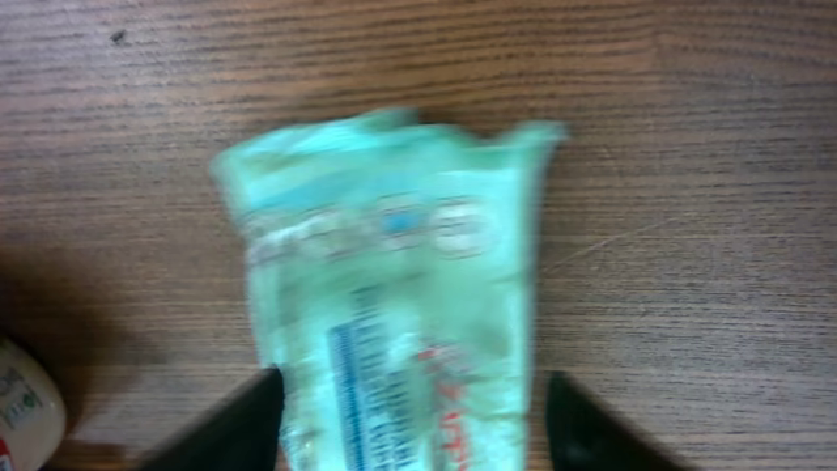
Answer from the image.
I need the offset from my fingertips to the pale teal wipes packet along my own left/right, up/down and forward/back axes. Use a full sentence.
The gripper-frame move from the fingertips to the pale teal wipes packet is 0.7 centimeters to the left, 3.6 centimeters up and 2.2 centimeters forward.
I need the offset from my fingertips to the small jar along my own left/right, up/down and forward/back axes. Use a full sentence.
The gripper-frame move from the fingertips to the small jar is 13.2 centimeters to the left, 4.6 centimeters down and 3.4 centimeters forward.
